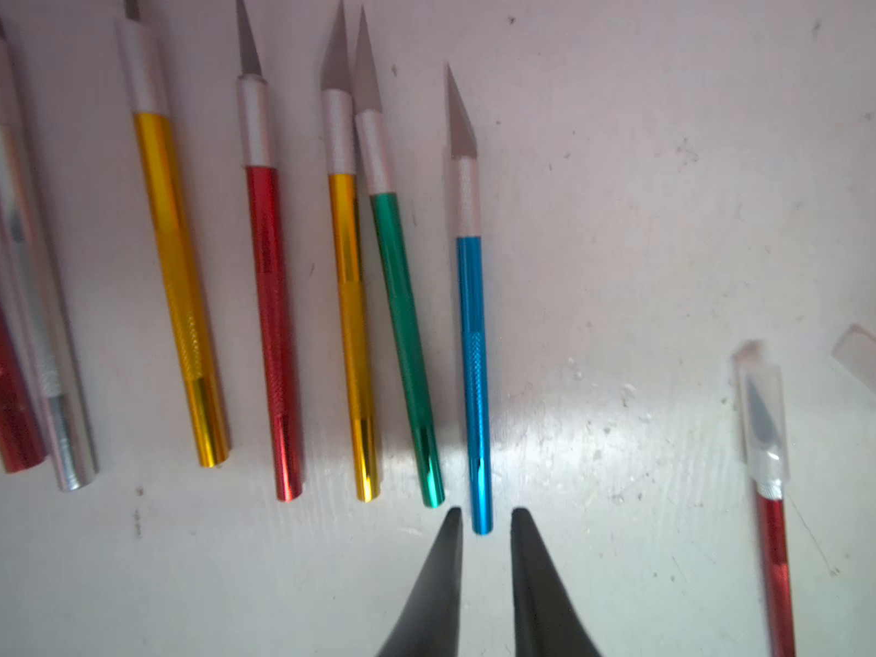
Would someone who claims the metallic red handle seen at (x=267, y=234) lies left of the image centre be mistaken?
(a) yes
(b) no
b
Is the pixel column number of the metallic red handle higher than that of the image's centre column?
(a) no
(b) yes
a
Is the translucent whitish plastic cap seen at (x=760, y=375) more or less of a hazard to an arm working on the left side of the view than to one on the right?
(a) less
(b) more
a
